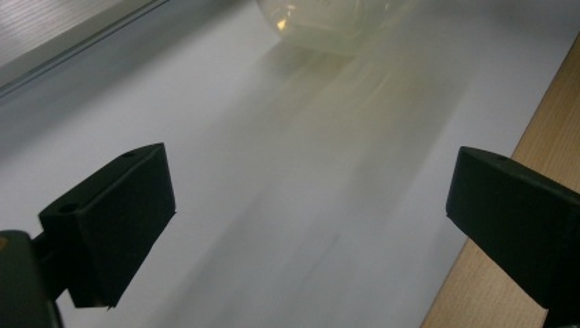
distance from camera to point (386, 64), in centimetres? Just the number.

18.6

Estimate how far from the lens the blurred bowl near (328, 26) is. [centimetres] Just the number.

20.3

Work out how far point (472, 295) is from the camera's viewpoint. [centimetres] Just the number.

13.6

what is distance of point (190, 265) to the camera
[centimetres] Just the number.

12.4

